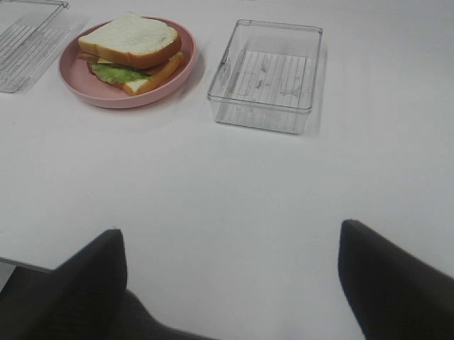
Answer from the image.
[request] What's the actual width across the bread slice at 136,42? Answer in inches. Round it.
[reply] The real width of the bread slice at 136,42 is roughly 5 in.
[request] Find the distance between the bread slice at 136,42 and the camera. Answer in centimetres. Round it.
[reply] The bread slice at 136,42 is at a depth of 51 cm.
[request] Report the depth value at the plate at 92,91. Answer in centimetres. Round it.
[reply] Looking through the camera, the plate at 92,91 is about 52 cm away.
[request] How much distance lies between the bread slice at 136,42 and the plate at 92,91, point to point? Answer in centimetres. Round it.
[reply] In the real scene, the bread slice at 136,42 and the plate at 92,91 are separated by 10 cm, point to point.
